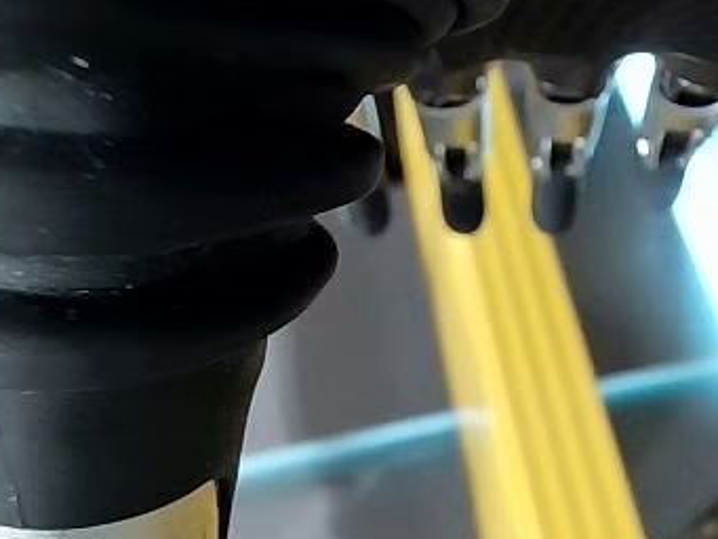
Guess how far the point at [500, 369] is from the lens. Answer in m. Around 0.340 meters.
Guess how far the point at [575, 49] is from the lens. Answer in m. Around 0.096 meters.
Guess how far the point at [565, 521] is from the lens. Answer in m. Around 0.308 meters.
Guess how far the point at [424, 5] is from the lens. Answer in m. Around 0.064 meters.
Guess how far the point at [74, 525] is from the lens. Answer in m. Around 0.076 meters.
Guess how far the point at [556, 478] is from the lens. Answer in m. Around 0.319 meters.
